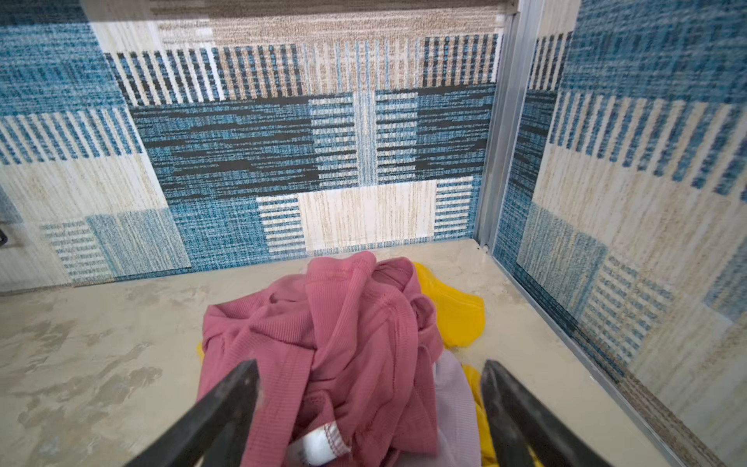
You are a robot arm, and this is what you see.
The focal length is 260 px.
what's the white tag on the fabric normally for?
A tag like that usually gives brand, size or care information.
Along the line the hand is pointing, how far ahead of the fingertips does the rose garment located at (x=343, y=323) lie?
around 70 mm
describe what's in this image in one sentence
A crumpled pile of pink, yellow and pale greyish-purple fabric sits on a worn beige surface, with blue, cream and dark patterned panels behind and to the right, and two dark blurry gripper fingers at the bottom edge.
